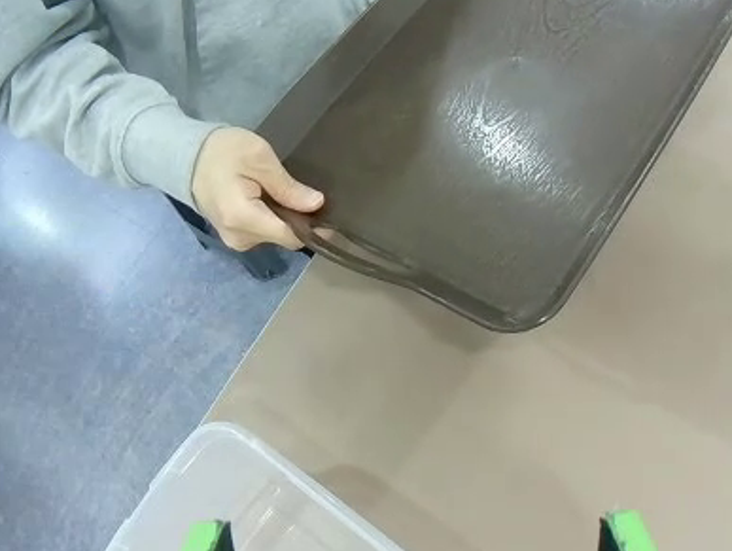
Say the depth of the point at [218, 434]. In centimetres, please. 51.6 centimetres
Nearer to camera: the point at [226, 336], or the point at [727, 205]? the point at [727, 205]
Which is closest to the camera between the point at [661, 99] and the point at [356, 457]? the point at [661, 99]
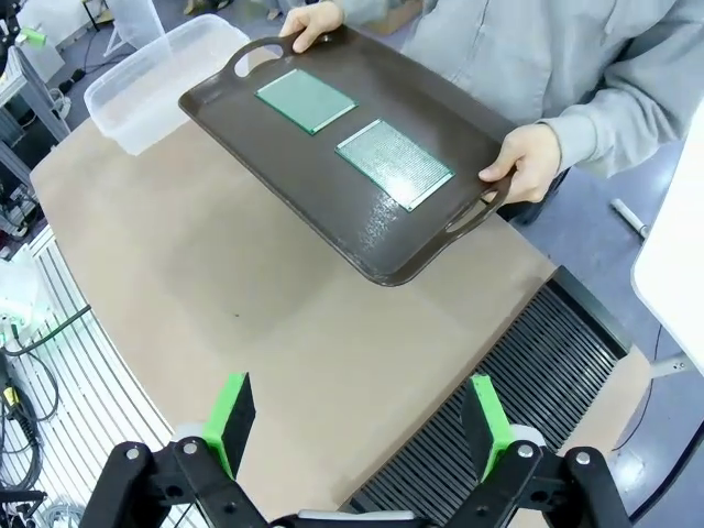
Say the depth of the point at [174, 66]. In centimetres, please. 72.4 centimetres
Nearer to camera: the point at [376, 188], or the point at [42, 461]? the point at [376, 188]
